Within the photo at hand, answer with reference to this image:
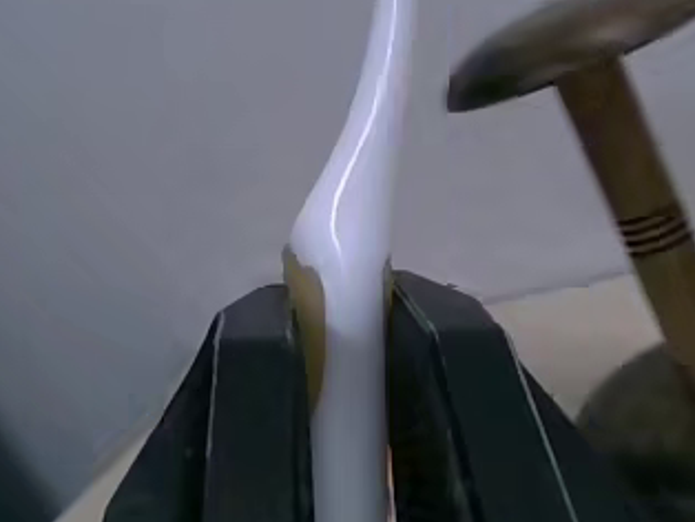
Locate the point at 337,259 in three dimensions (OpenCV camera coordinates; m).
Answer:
(-0.001, 0.000, 0.091)

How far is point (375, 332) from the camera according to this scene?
0.09m

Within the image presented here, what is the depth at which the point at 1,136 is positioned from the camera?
78.1cm

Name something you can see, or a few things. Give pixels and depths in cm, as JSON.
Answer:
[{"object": "toothbrush", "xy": [364, 142], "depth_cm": 10.0}]

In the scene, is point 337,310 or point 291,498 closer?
point 291,498

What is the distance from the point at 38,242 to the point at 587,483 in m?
0.82

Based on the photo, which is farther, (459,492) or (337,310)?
(337,310)

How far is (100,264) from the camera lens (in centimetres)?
80.5

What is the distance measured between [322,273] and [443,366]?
0.068ft

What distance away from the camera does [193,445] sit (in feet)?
0.23

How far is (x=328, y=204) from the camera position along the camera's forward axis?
0.310 feet

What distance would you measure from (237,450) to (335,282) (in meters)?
0.03

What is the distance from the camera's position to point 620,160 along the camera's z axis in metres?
0.31

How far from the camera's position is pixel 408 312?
0.09 m

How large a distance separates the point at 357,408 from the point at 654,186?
252 mm

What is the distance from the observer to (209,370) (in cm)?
7.5

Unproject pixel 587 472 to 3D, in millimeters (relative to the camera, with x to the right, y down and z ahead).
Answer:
(18, 16, 67)
